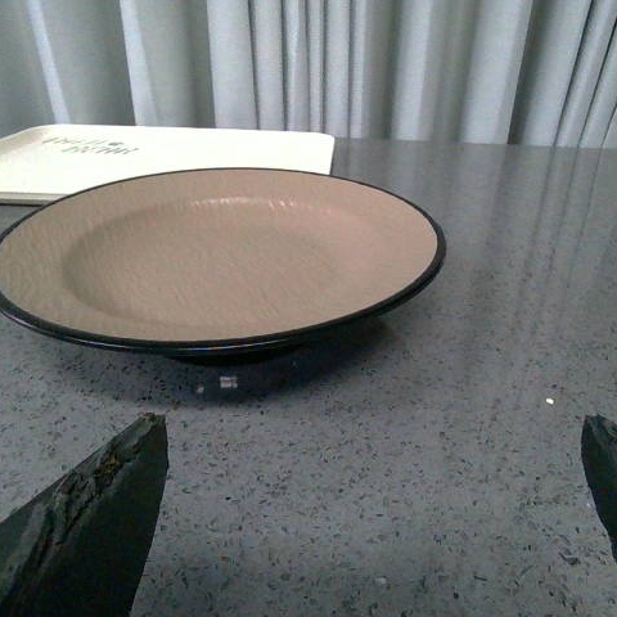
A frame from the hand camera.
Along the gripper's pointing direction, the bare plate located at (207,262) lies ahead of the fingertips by 19.6 centimeters.
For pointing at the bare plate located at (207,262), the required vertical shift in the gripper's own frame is down.
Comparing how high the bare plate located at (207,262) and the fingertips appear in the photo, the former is higher.
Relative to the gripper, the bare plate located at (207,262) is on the left.
